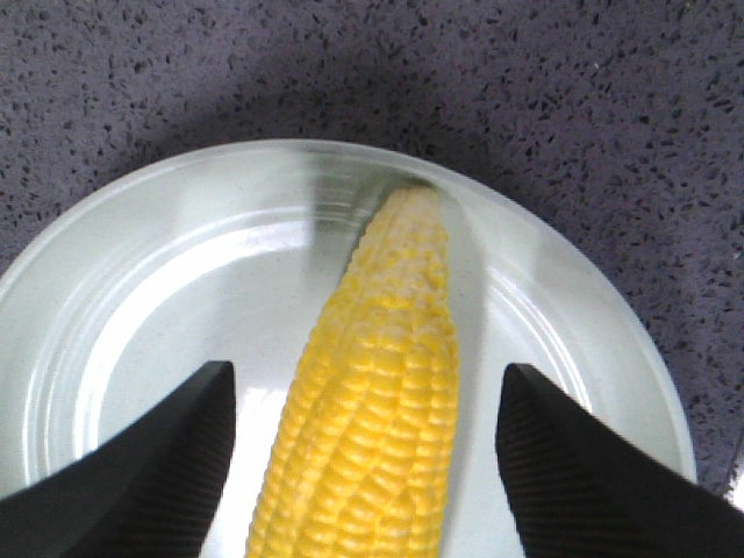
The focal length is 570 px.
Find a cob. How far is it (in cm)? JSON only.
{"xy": [355, 481], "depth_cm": 12.7}
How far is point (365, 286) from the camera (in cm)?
13.2
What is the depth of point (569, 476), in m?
0.086
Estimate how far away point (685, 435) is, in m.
0.139
